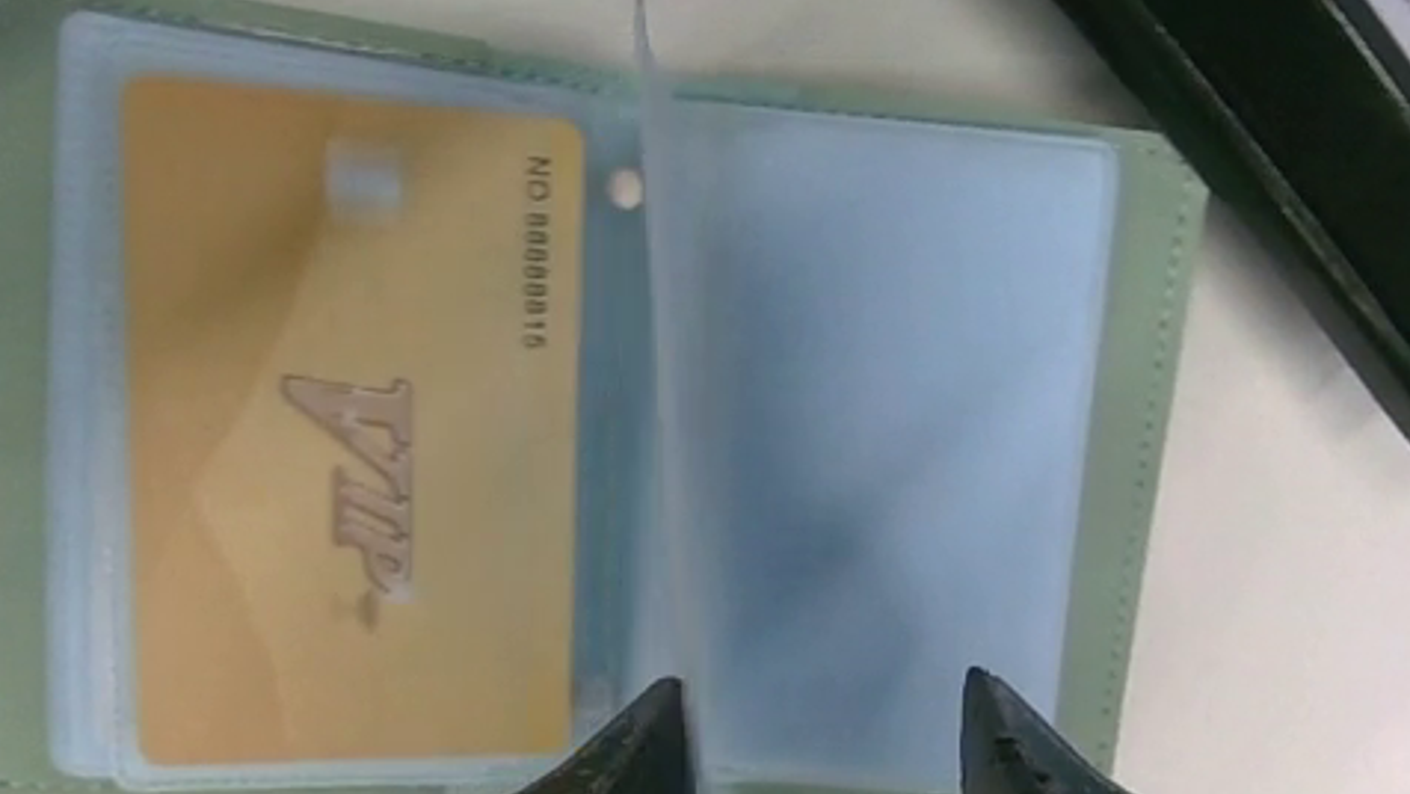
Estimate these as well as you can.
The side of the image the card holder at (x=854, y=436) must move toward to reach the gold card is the left.
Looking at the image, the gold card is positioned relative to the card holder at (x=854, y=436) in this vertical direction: up.
